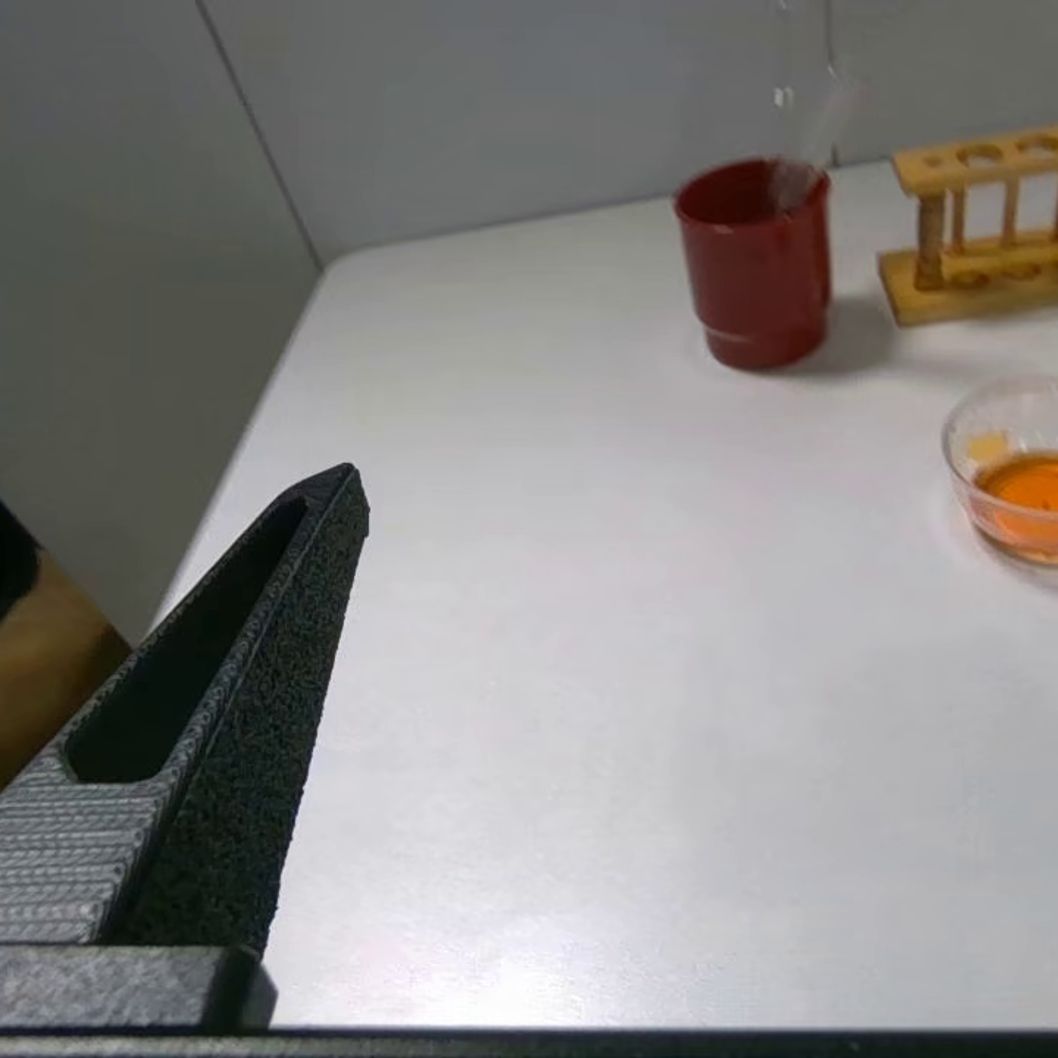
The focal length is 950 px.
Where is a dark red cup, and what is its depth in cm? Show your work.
Pixel: (754, 247)
Edge pixels: (751, 160), (754, 368)
Span in the image = sqrt((754 - 751)^2 + (368 - 160)^2) = 208 px
Actual span ≈ 11.3 cm
Depth = focal length * actual span / span in the image = 950 * 11.3 / 208 = 51.6 cm
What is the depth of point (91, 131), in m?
0.682
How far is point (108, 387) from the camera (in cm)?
85.1
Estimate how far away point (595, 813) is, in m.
0.346
